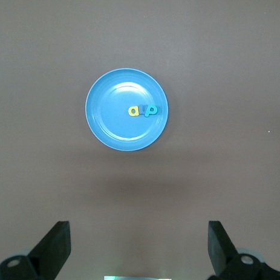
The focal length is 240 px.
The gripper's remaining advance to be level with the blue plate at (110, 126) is seventeen inches.
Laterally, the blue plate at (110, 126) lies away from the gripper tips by four inches to the left.
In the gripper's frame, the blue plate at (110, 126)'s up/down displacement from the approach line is two inches up.
